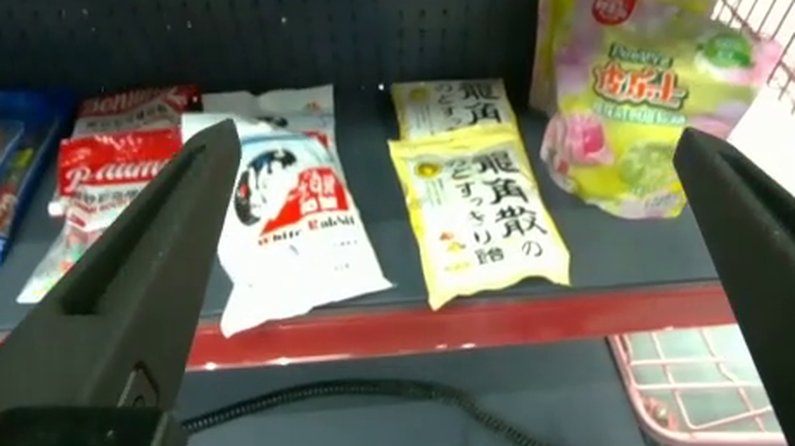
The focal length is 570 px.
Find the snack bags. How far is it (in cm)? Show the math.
Location: (472, 194)
Opposite edges: (413, 230), (539, 197)
Size in the image = √((539 - 413)² + (230 - 197)²) = 130 px
Real size ≈ 11.3 cm
Distance = focal length × real size / size in the image = 570 × 11.3 / 130 = 49.5 cm
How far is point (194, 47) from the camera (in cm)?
55.0
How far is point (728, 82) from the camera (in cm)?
40.8
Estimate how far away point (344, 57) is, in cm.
57.6
